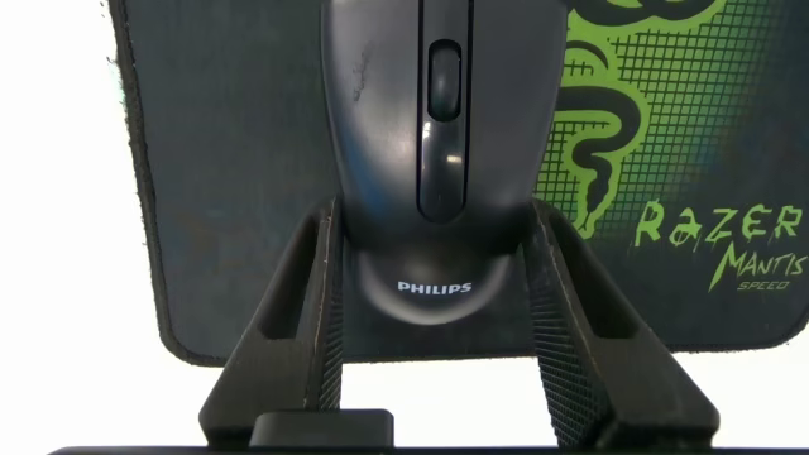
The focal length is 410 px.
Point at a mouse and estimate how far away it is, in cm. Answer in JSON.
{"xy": [443, 67], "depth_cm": 8.8}
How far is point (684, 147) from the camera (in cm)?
15.2
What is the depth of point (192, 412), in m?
0.167
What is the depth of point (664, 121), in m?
0.148
